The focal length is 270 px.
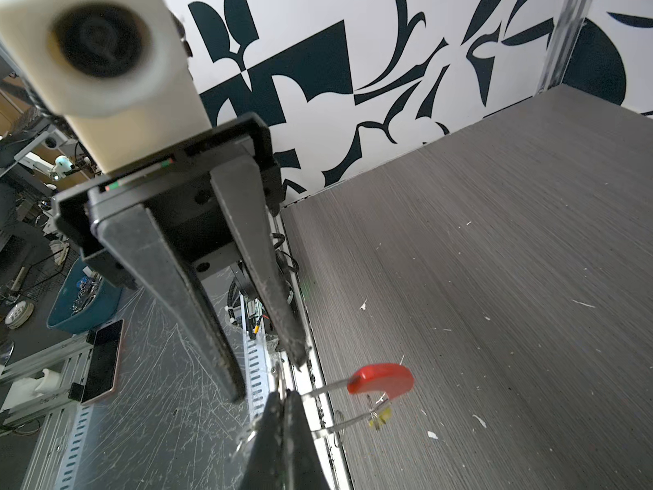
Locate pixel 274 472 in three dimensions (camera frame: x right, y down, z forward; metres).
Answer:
(-0.012, 0.048, 0.060)

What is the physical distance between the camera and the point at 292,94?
0.604 metres

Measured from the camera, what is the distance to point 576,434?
0.355 meters

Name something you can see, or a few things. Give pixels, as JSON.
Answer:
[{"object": "blue bin", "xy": [79, 305]}]

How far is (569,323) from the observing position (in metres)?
0.426

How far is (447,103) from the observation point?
29.32 inches

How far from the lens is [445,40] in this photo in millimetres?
643

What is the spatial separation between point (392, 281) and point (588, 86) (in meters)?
0.636

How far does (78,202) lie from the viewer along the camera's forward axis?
104 millimetres

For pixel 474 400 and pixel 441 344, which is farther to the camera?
pixel 441 344

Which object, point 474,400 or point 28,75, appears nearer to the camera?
point 28,75

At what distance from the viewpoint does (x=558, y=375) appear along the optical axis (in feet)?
1.284

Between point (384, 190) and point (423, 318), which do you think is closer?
point (423, 318)

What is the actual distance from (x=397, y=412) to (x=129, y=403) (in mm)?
478

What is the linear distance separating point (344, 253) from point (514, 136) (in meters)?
0.444

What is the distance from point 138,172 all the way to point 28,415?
2.438ft

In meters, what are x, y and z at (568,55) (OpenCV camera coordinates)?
(0.539, -0.403, 0.728)

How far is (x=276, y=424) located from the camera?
74 millimetres
